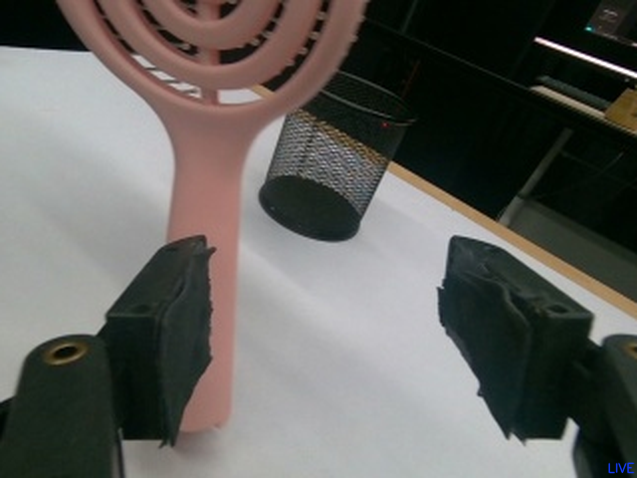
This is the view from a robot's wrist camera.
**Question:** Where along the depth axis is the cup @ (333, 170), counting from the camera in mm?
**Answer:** 288 mm

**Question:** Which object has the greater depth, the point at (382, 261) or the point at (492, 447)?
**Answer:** the point at (382, 261)

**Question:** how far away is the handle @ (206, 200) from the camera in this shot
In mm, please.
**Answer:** 143 mm

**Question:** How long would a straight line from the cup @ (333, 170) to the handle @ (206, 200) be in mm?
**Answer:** 156 mm

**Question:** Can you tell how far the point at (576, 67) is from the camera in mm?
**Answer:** 1402 mm

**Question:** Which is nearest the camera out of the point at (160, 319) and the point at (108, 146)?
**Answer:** the point at (160, 319)

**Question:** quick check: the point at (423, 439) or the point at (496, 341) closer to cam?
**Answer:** the point at (496, 341)

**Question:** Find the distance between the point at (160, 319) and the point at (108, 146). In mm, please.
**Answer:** 296 mm

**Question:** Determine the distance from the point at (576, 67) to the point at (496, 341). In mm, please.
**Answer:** 1630 mm

